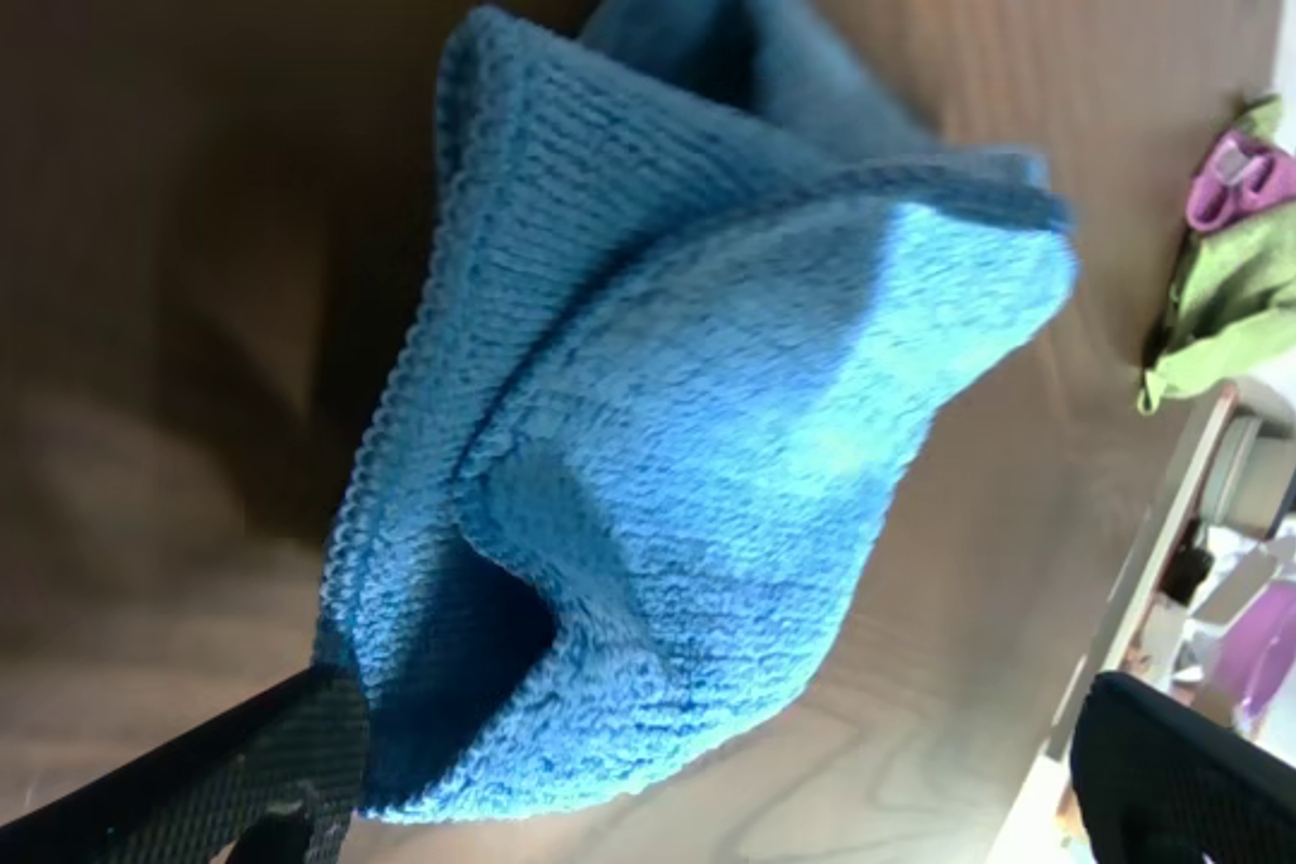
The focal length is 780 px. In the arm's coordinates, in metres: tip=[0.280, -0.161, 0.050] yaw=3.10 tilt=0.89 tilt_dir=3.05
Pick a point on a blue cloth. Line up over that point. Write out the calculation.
Blue cloth: at (723, 296)
Where the gripper would land: (589, 634)
Error right in the picture ~ 0.032 m
Error up in the picture ~ 0.039 m
Picture right, in the arm's axes = (cos(yaw), sin(yaw)) = (cos(3.10), sin(3.10)) = (-0.999, 0.042)
Picture up, in the arm's axes = (-sin(yaw), cos(yaw)) = (-0.042, -0.999)
Move = error right * picture right + error up * picture up = 0.032 * (-0.999, 0.042) + 0.039 * (-0.042, -0.999) = (-0.034, -0.038) m
New position = tip + move = (0.280, -0.161) + (-0.034, -0.038) = (0.246, -0.199) m
Distance to move = sqrt((-0.034)**2 + (-0.038)**2) = 0.051 m
Lined up before moving (within 0.02 m)? 0.051 >= 0.02, so no
